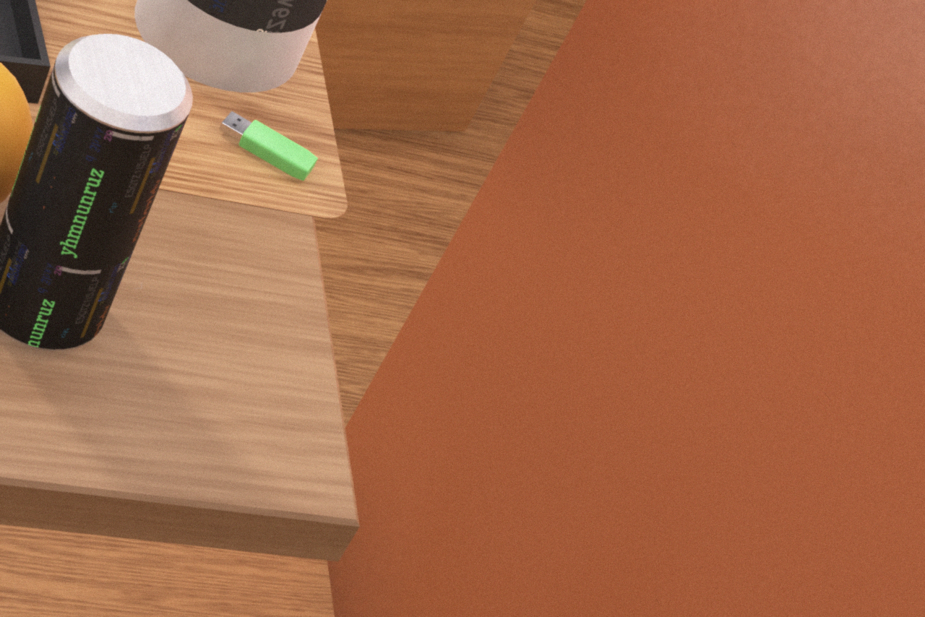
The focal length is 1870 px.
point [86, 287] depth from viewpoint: 748 mm
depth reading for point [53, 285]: 743 mm
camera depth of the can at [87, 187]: 707 mm
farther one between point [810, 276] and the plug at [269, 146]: point [810, 276]
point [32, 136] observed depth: 718 mm
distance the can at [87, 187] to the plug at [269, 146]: 207 mm
